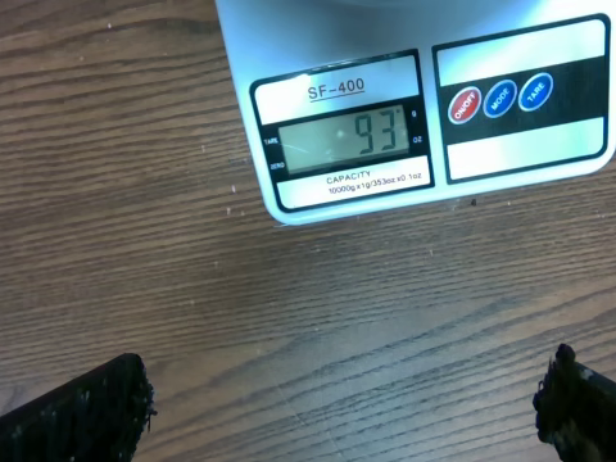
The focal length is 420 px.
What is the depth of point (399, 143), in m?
0.174
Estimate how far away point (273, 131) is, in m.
0.172
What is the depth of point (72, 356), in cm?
21.6
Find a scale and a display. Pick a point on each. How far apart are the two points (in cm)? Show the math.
Scale: at (421, 102), depth ≈ 16.8 cm
Display: at (353, 136), depth ≈ 17.3 cm
Difference across the image ≈ 3.0 cm
Depth difference = 17.3 − 16.8 = 0.5 cm
Distance = √(difference across the image² + depth difference²) = √(3.0² + 0.5²) = 3.0 cm
